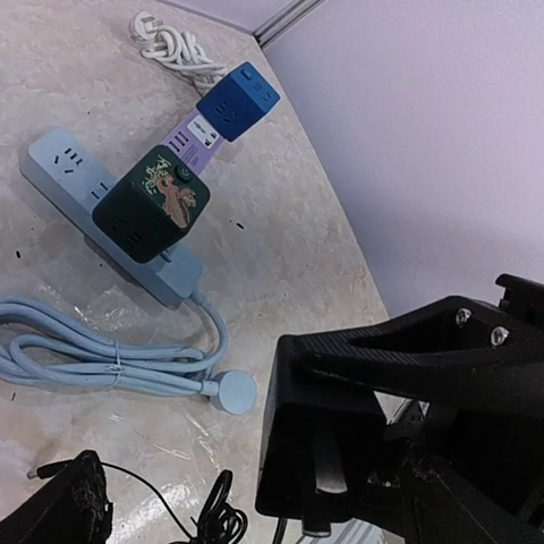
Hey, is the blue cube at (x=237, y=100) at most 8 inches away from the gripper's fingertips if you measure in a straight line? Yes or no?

no

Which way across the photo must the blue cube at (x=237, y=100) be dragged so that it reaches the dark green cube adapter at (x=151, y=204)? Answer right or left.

left

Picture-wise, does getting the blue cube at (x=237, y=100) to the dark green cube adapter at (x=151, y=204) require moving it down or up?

down

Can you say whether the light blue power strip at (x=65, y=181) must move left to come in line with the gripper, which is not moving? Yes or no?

no

